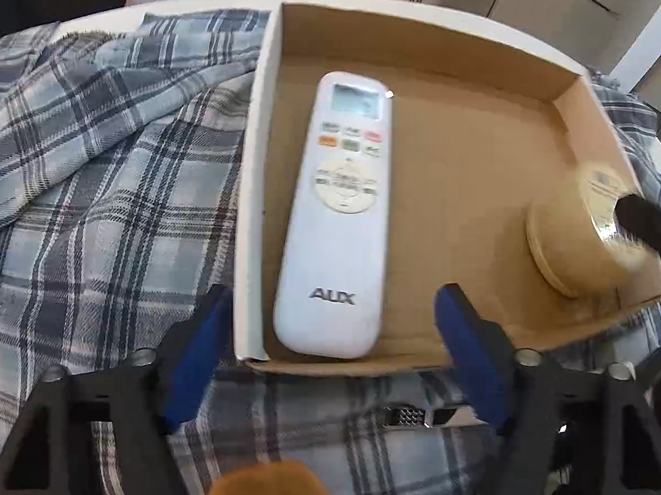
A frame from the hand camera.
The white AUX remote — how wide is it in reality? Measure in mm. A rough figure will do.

approximately 41 millimetres

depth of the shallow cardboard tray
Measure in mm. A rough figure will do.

approximately 178 millimetres

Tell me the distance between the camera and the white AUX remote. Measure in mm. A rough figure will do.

approximately 140 millimetres

